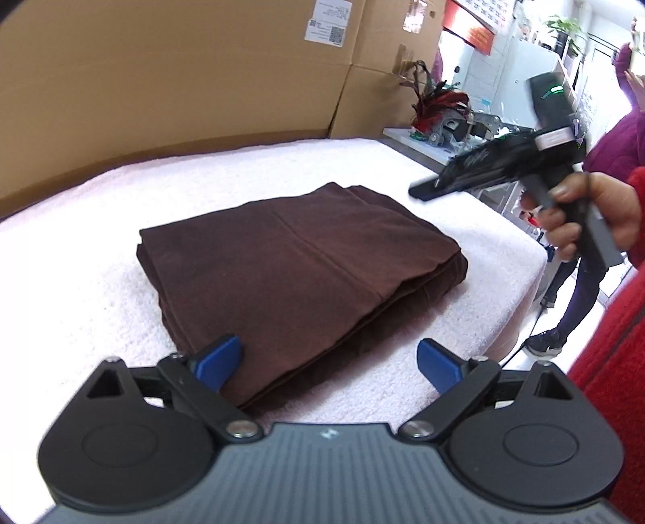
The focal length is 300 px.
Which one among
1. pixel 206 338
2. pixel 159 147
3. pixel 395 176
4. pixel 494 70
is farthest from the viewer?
pixel 494 70

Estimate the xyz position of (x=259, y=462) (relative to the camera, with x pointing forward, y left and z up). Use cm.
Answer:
(4.9, 1.4, -3.8)

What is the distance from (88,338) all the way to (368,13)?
591 mm

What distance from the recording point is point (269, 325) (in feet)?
0.517

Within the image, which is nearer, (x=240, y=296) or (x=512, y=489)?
(x=512, y=489)

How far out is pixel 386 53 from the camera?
479 millimetres

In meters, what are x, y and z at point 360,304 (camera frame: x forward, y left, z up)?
(0.173, -0.016, -0.020)

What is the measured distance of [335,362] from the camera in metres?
0.184

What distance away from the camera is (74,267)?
0.629ft

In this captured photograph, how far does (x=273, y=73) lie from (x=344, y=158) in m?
0.179

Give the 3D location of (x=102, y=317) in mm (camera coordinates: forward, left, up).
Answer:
(169, 166, -35)

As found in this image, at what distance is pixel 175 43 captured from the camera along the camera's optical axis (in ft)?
0.839

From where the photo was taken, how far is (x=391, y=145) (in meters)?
0.644

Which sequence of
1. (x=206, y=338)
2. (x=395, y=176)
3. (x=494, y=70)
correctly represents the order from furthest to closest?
(x=494, y=70) > (x=395, y=176) > (x=206, y=338)

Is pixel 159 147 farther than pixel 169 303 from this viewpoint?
Yes

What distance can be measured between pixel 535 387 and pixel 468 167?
19.6cm

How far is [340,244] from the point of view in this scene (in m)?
0.214

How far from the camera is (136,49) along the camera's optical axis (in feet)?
0.748

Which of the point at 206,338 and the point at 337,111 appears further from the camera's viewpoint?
the point at 337,111

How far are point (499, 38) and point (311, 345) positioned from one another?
116.9 centimetres

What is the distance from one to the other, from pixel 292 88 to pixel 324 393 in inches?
17.56

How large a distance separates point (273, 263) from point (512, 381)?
15.2 cm

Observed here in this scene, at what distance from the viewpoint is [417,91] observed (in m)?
0.543
